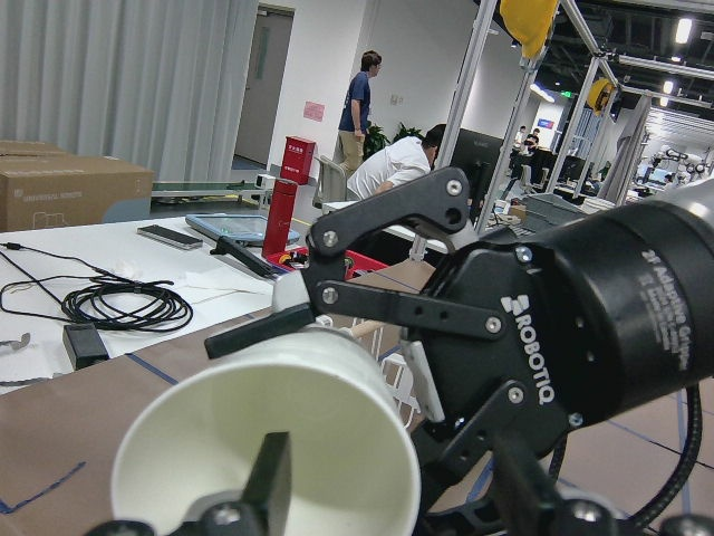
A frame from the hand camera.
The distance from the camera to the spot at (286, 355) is 160 mm.
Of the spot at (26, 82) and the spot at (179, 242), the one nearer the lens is the spot at (179, 242).
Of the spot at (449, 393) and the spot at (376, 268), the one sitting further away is the spot at (376, 268).
